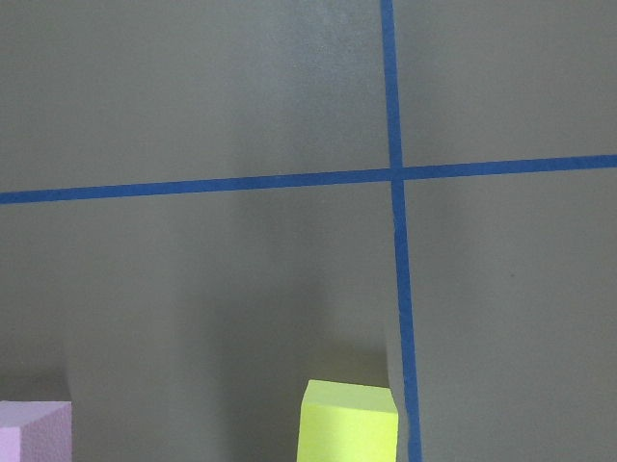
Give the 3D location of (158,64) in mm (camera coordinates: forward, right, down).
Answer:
(377, -127, -141)

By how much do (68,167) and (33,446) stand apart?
0.216m

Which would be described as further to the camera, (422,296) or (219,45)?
(219,45)

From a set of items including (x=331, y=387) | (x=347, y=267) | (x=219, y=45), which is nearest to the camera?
(x=331, y=387)

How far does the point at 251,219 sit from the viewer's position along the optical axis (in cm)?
36.0

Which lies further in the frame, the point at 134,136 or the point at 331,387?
the point at 134,136

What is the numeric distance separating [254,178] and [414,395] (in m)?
0.210

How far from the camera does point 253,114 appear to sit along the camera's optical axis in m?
0.366

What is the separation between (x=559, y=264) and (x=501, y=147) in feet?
0.324

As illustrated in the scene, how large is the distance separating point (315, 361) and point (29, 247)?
0.849 ft

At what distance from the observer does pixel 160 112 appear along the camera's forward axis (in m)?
0.373

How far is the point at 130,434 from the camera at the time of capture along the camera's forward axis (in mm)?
355

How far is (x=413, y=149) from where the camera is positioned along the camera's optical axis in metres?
0.352

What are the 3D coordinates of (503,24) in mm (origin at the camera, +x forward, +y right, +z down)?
(352, 155, -163)

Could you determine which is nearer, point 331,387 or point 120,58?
point 331,387

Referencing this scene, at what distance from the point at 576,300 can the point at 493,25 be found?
224mm

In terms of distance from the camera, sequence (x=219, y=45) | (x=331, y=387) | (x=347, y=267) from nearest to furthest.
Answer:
(x=331, y=387)
(x=347, y=267)
(x=219, y=45)

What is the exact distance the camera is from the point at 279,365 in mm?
349

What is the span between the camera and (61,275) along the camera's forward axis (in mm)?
371

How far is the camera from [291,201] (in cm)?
35.8

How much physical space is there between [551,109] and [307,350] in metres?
0.268

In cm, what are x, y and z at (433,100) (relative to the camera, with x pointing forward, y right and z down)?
(35.3, 9.9, -10.2)

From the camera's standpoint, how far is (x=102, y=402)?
360mm
